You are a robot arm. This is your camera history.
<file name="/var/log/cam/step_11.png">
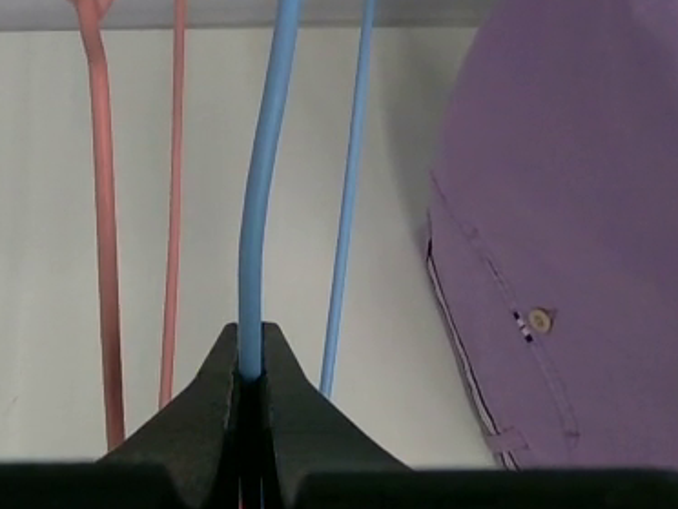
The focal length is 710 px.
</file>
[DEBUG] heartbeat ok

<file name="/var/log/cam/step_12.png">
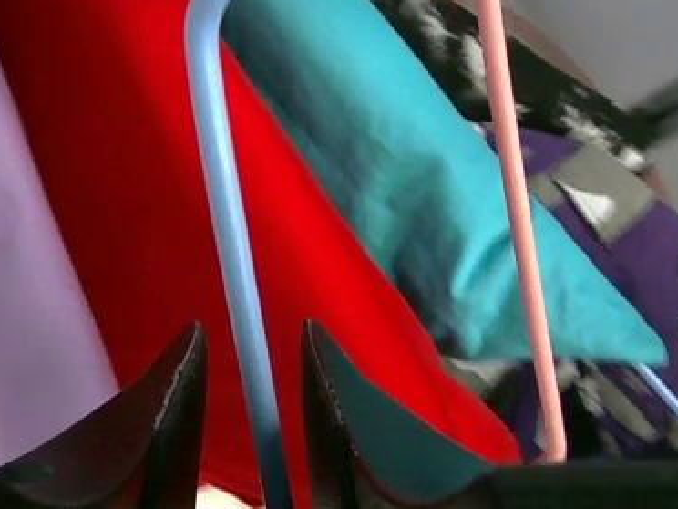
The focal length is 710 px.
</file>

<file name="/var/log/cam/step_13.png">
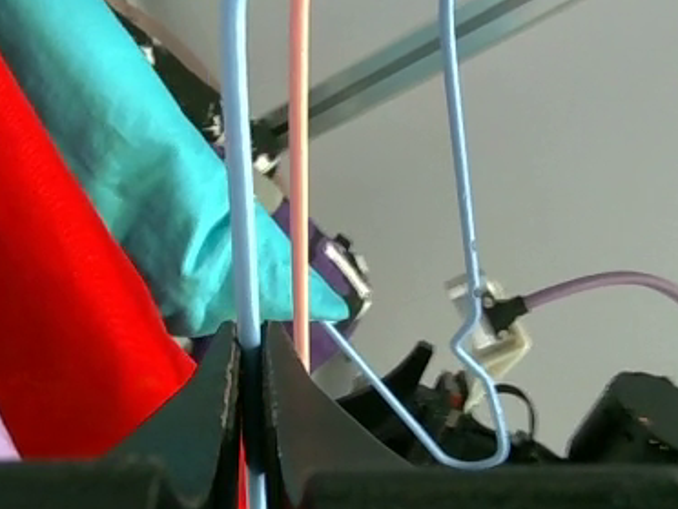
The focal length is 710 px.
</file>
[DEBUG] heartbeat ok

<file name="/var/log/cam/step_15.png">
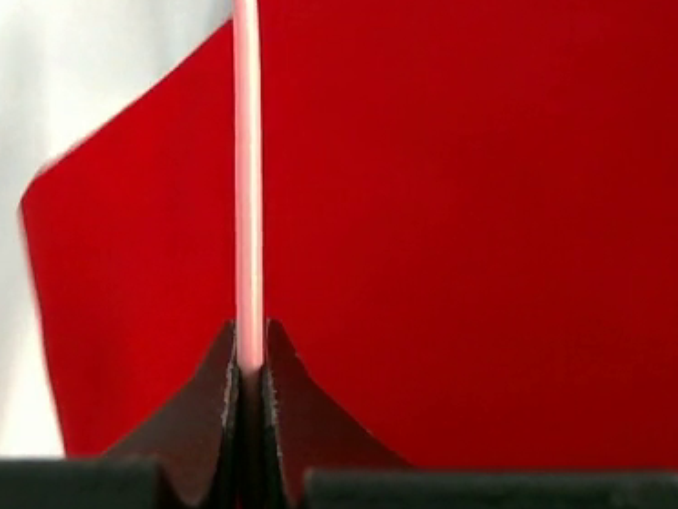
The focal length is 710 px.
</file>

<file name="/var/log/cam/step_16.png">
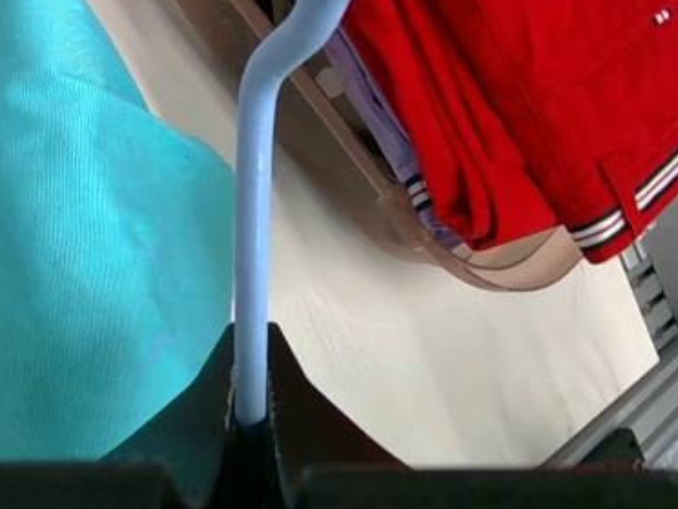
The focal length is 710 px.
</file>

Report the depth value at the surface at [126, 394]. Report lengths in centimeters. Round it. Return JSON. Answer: {"estimate_cm": 17}
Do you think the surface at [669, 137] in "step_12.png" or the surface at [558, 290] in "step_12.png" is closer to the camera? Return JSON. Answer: {"estimate": "surface at [558, 290] in \"step_12.png\""}
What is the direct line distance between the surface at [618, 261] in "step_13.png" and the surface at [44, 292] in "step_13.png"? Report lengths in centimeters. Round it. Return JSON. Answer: {"estimate_cm": 56}
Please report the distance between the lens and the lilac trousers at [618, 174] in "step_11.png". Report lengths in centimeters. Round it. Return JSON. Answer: {"estimate_cm": 33}
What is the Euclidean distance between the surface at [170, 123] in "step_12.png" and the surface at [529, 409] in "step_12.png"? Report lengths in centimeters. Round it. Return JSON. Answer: {"estimate_cm": 32}
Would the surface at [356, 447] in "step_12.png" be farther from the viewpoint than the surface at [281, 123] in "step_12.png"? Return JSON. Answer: {"estimate": false}
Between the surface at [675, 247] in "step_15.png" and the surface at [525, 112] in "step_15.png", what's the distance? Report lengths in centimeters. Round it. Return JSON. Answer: {"estimate_cm": 5}
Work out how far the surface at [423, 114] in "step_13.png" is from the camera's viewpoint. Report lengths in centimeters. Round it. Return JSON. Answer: {"estimate_cm": 70}
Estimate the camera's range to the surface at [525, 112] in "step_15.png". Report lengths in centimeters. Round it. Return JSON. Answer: {"estimate_cm": 18}
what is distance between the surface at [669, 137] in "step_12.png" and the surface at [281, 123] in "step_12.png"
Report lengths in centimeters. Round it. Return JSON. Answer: {"estimate_cm": 41}
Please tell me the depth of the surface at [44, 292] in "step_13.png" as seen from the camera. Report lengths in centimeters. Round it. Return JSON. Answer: {"estimate_cm": 21}
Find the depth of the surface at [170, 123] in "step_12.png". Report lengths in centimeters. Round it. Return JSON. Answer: {"estimate_cm": 21}
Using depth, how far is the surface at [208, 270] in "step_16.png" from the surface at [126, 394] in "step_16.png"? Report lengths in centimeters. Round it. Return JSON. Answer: {"estimate_cm": 5}
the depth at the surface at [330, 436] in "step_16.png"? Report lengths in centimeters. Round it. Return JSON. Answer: {"estimate_cm": 9}
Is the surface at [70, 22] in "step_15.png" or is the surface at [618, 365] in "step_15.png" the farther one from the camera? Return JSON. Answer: {"estimate": "surface at [70, 22] in \"step_15.png\""}
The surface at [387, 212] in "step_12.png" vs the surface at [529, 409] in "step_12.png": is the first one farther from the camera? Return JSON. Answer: {"estimate": false}
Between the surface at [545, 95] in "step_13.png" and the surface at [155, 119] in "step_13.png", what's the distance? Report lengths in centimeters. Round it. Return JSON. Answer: {"estimate_cm": 48}
